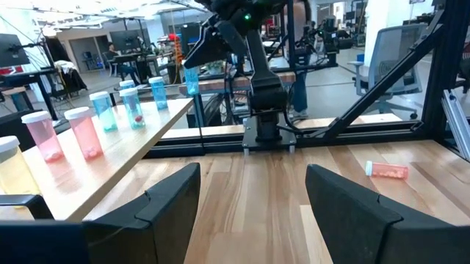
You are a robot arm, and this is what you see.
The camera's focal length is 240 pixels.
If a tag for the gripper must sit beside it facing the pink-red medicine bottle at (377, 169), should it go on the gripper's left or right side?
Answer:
right
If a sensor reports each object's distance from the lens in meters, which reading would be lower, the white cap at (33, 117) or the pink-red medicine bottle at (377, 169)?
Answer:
the white cap
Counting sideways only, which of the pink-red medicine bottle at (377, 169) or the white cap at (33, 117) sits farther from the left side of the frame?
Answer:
the pink-red medicine bottle
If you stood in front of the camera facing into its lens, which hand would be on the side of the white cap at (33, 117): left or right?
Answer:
right
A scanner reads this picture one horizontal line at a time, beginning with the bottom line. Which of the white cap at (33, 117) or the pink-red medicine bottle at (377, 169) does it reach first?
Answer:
the pink-red medicine bottle
